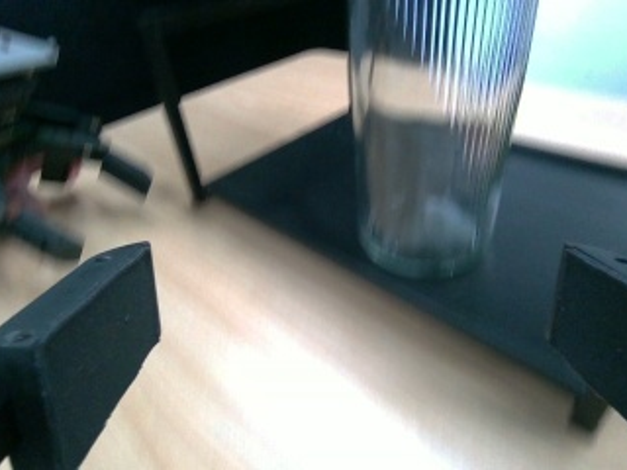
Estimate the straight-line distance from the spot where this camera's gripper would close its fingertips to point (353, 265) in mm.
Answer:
145

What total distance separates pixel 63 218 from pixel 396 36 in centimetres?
30.7

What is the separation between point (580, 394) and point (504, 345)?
36mm

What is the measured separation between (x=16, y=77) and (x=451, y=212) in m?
0.28

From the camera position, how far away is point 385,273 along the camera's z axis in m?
0.25

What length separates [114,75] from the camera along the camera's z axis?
115.5cm

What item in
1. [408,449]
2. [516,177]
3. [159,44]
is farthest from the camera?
[516,177]

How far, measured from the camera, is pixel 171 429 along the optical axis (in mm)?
195

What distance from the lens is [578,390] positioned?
16.5cm

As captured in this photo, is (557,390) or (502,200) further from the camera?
(502,200)

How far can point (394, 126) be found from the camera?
0.20m

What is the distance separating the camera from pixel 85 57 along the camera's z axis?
3.569 ft

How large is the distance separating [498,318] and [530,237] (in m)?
0.07

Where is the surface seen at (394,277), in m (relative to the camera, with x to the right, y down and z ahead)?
(0.046, 0.024, 0.243)

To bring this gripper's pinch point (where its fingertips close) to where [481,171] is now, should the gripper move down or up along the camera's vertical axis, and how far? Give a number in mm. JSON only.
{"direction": "up", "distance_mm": 38}

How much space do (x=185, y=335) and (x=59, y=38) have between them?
110.8cm

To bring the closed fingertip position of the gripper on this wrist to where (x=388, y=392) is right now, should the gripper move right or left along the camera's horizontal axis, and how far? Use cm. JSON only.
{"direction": "right", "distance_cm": 2.6}

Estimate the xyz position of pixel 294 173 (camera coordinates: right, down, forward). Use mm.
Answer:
(-15, -51, 352)

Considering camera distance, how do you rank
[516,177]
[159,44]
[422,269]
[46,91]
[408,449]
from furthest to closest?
[46,91], [516,177], [159,44], [422,269], [408,449]

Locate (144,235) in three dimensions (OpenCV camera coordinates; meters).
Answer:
(-0.129, 0.001, 0.324)

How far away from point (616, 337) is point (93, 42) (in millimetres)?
1295

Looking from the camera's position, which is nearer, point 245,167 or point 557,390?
point 557,390

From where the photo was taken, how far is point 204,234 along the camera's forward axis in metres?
0.32

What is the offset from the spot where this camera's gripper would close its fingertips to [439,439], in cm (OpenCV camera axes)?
(4.4, 8.0, 6.5)

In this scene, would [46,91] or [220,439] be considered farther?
[46,91]

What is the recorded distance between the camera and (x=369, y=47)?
0.19 metres

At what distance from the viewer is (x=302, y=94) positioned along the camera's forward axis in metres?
0.54
